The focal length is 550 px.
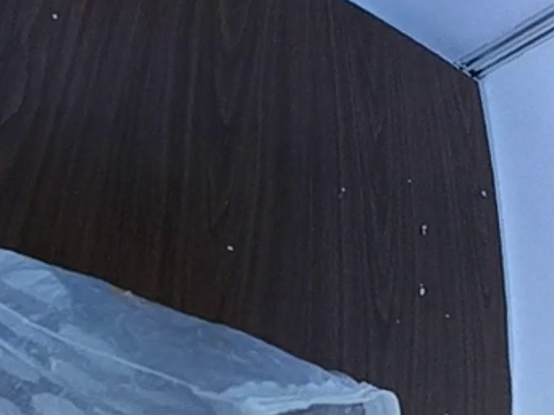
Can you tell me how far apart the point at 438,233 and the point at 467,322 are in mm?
110

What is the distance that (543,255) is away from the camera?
67.0 centimetres

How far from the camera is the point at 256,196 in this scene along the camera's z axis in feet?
1.576

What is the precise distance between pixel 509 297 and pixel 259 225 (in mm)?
400

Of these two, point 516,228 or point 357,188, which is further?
point 516,228

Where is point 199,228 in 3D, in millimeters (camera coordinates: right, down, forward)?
(-62, 17, 438)

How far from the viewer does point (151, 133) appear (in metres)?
0.438

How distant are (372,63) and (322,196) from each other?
218 millimetres

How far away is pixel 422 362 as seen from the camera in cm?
54.1

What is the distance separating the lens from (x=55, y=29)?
415 mm

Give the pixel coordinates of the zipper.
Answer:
[306, 401]

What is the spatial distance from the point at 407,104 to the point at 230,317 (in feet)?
1.246

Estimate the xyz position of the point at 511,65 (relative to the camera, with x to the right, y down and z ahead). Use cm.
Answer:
(37.2, -22.6, 79.6)

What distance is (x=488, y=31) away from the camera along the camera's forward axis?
791 millimetres

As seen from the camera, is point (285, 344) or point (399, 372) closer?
point (285, 344)

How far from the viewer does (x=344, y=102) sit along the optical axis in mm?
592

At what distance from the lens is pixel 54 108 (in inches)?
15.52

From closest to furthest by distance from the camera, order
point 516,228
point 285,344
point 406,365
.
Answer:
point 285,344
point 406,365
point 516,228
